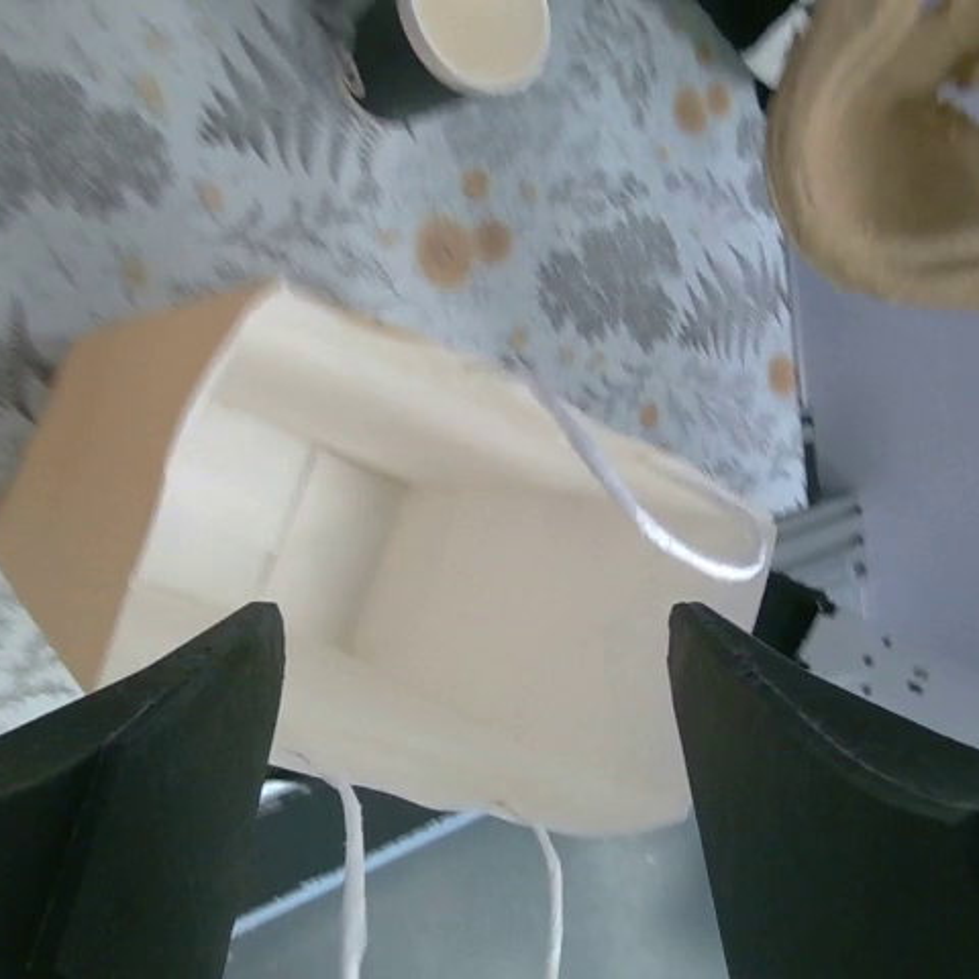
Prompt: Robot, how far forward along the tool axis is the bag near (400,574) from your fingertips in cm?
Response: 20.8 centimeters

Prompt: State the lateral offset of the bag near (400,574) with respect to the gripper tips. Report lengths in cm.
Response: 5.1 centimeters to the left

